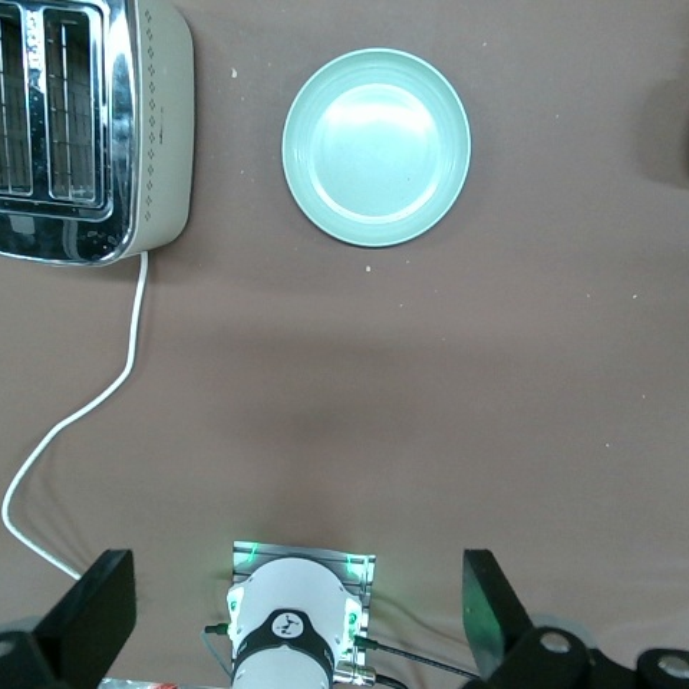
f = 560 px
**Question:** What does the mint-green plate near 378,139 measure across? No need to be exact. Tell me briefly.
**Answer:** In reality, the mint-green plate near 378,139 is 20 cm wide.

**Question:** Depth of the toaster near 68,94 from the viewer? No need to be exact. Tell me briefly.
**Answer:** The depth of the toaster near 68,94 is 45 cm.

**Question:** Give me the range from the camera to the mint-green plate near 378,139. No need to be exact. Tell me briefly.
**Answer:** In camera coordinates, the mint-green plate near 378,139 has a depth of 60 cm.

